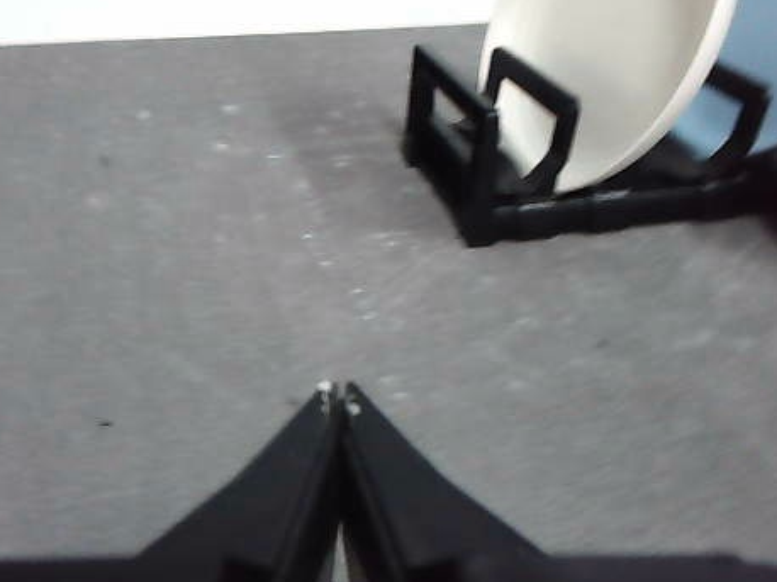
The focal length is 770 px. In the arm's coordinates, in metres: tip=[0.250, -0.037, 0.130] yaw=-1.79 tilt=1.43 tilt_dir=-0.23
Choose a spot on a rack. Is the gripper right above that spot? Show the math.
Rack: pixel (496, 170)
Spot straight below the gripper: below the image
Error right in the image ≈ 0.096 m
Error up in the image ≈ 0.303 m
Image right, in the arm's axes = (cos(yaw), sin(yaw)) = (cos(-1.79), sin(-1.79)) = (-0.217, -0.976)
Image up, in the arm's axes = (-sin(yaw), cos(yaw)) = (0.976, -0.217)
Move = error right × image right + error up × image up = 0.096 × (-0.217, -0.976) + 0.303 × (0.976, -0.217) = (0.275, -0.159) m
New position = tip + move = (0.250, -0.037) + (0.275, -0.159) = (0.525, -0.196) m
Length of the move = √(0.275² + (-0.159)²) = 0.318 m
Lined up (within 0.02 m)? 0.318 ≥ 0.02, so no
